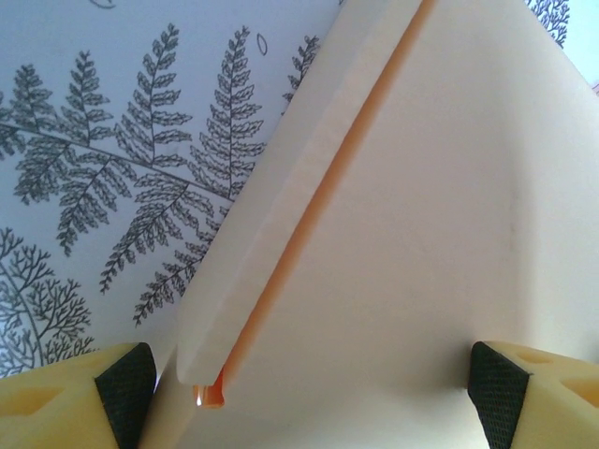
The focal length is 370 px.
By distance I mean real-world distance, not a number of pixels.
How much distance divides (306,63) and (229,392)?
0.086 metres

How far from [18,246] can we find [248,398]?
66 millimetres

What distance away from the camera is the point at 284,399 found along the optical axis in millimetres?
74

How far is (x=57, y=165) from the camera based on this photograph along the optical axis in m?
0.086

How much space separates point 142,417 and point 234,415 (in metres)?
0.033

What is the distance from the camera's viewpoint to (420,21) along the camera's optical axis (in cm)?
7.0

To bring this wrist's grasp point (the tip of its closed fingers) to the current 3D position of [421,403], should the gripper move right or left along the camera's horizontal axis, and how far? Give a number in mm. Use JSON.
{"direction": "right", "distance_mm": 28}

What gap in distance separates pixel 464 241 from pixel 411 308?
20mm

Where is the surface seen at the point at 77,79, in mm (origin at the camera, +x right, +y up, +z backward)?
(-52, 34, -84)

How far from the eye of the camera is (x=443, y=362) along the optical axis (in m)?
0.091

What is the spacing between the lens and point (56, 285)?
0.296ft

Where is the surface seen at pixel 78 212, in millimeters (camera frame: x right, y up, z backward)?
(-55, 3, -89)

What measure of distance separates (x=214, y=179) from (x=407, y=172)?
0.170 feet

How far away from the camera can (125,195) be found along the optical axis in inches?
3.64

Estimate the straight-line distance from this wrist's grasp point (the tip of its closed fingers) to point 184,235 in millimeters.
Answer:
47

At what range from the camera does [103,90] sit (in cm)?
8.6

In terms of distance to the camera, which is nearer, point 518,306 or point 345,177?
point 345,177

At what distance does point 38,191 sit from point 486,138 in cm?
10.6

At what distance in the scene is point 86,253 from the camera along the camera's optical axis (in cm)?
9.1

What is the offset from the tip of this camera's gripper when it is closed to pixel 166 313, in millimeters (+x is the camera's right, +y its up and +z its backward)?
(-40, 9, -8)

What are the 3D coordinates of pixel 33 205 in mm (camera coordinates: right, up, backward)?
(-64, 5, -85)

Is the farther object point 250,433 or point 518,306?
point 518,306

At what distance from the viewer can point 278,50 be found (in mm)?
99
